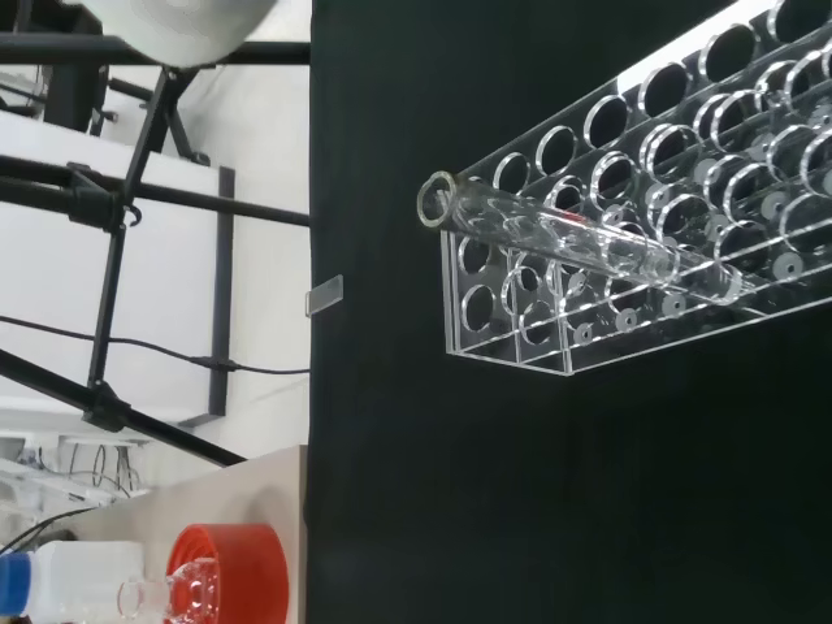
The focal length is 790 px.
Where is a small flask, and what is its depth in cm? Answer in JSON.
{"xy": [215, 579], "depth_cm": 51.7}
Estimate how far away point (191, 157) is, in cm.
271.9
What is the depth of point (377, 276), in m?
0.504
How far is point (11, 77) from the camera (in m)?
3.160
